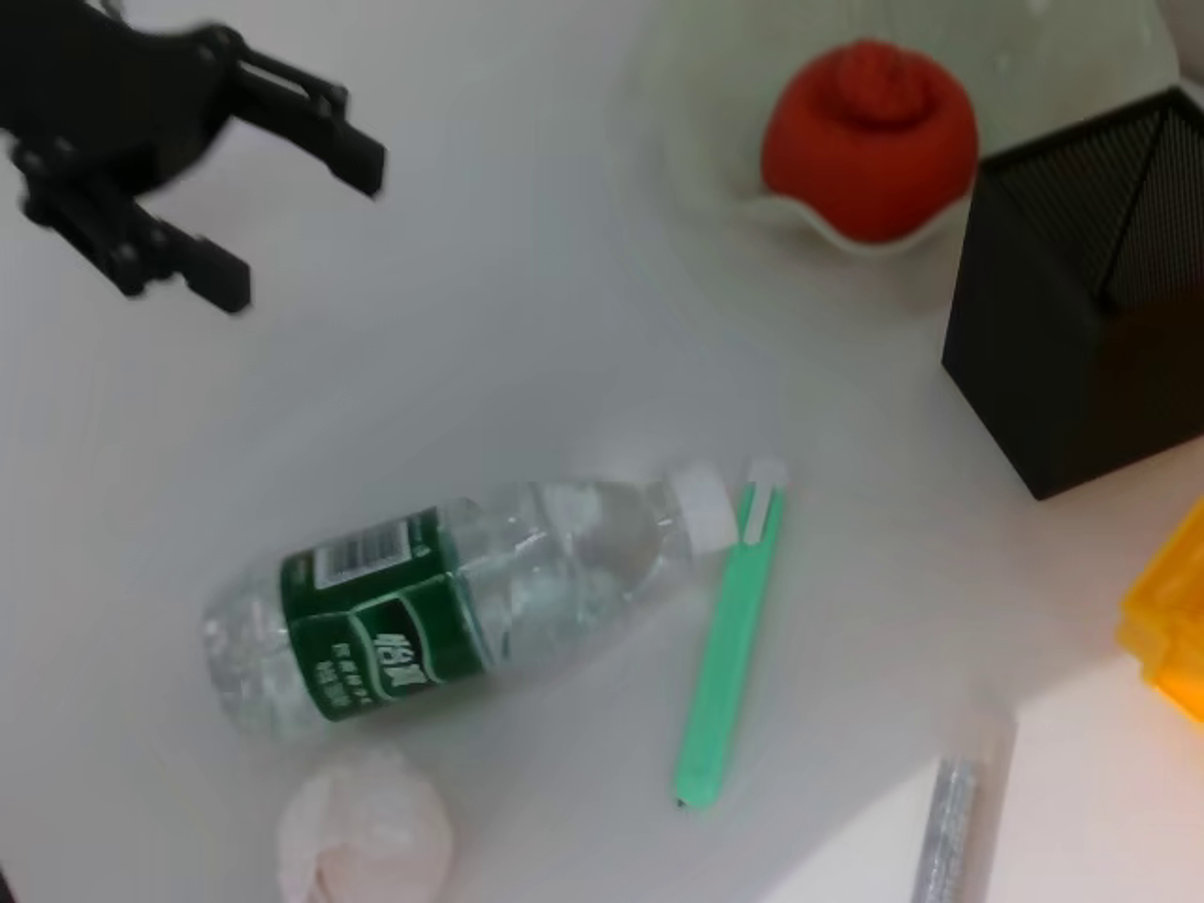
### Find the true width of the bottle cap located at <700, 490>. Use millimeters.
18

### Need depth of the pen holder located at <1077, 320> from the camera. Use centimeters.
33.3

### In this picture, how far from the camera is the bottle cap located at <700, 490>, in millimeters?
423

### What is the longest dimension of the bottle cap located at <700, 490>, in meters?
0.034

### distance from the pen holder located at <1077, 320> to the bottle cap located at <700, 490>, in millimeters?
146

